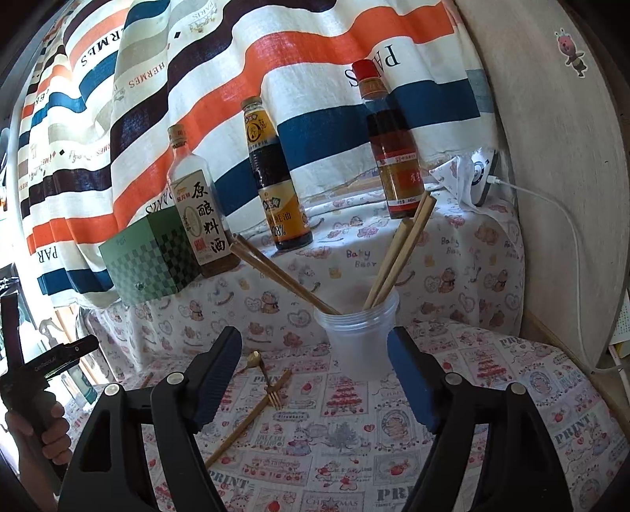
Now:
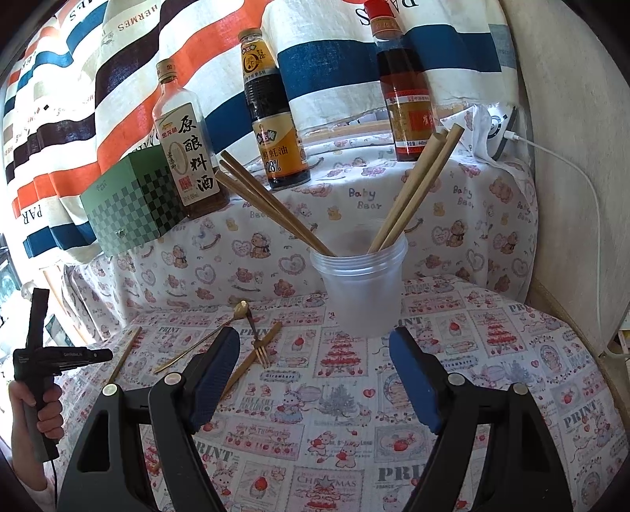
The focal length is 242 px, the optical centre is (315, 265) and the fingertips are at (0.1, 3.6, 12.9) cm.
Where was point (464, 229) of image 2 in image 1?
[454, 275]
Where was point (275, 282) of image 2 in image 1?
[285, 334]
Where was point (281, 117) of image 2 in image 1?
[284, 185]
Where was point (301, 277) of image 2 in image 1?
[307, 329]
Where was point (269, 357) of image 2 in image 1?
[280, 401]
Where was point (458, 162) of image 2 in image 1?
[444, 214]
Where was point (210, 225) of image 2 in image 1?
[224, 283]
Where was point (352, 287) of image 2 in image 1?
[350, 339]
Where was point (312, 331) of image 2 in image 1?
[319, 377]
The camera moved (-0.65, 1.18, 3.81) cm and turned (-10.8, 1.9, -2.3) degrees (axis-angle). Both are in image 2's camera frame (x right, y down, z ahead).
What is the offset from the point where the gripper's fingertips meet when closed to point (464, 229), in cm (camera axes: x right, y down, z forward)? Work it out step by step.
Match in image 1: (454, 275)
Lens distortion: too large to triangulate
Estimated depth ≈ 27.7 cm
Right of the camera ≈ 20.0 cm
Down from the camera ≈ -4.9 cm
Offset = (right, down, depth) - fingertips = (20.0, -4.9, 27.7) - (0.1, 3.6, 12.9) = (19.9, -8.5, 14.8) cm
Between the fingers? no
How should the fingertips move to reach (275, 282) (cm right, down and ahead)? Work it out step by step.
Match in image 1: (285, 334)
Lens distortion: small
With the camera's turn undone = (285, 334) rotated by (10.8, -1.9, 2.3) degrees = (276, 286)
Parallax in y = 286 - 282 = 4 px, too small to triangulate
Estimated depth ≈ 34.3 cm
Right of the camera = (x - centre x) · depth / focal length = (275 - 315) · 34.3 / 242 = -5.7 cm
Down from the camera = (y - centre y) · depth / focal length = (282 - 265) · 34.3 / 242 = 2.4 cm
Offset = (right, down, depth) - fingertips = (-5.7, 2.4, 34.3) - (0.1, 3.6, 12.9) = (-5.8, -1.2, 21.4) cm
Between the fingers? no
